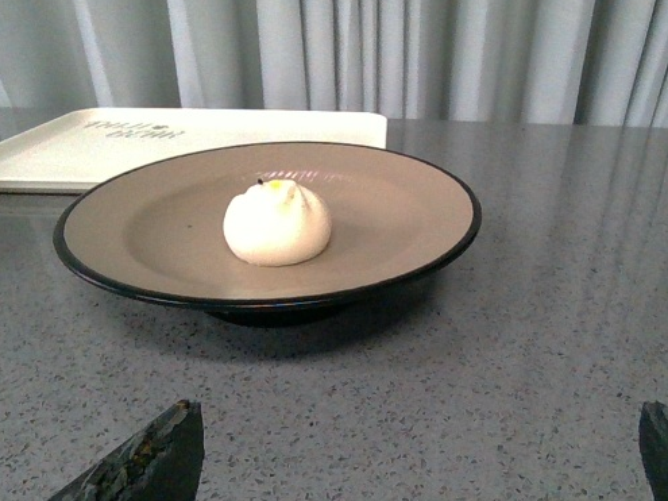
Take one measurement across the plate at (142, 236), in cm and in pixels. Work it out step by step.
Real size ~ 21.3 cm
Opposite edges: (54, 240), (481, 218)
Size in pixels = sqrt((481 - 54)**2 + (240 - 218)**2) = 428 px
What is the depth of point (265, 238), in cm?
27.4
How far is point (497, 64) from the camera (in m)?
0.668
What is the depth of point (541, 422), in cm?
22.1
